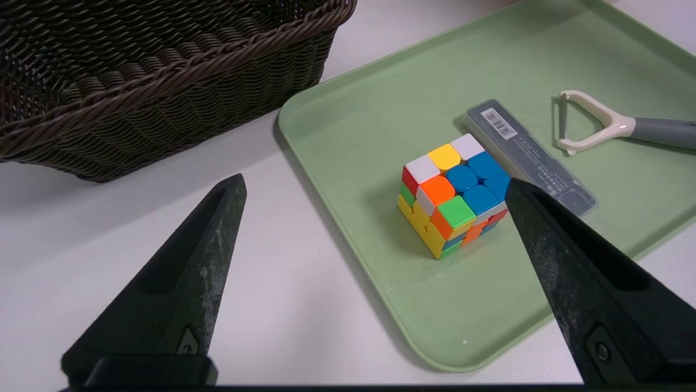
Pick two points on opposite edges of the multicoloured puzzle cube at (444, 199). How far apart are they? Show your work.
Actual size ≈ 7.3 cm
Edge pixels: (411, 224), (495, 162)
Size in pixels = √((495 - 411)² + (224 - 162)²) = 104 px
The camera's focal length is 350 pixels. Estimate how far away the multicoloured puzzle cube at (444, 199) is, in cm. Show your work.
Depth = focal length · actual size / size in pixels = 350 · 7.3 / 104 = 24.6 cm
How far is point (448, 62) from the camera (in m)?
0.358
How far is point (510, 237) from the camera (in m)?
0.264
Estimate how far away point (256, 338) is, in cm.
23.8
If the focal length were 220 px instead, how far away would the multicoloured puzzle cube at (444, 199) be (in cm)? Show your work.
Depth = focal length · actual size / size in pixels = 220 · 7.3 / 104 = 15.4 cm
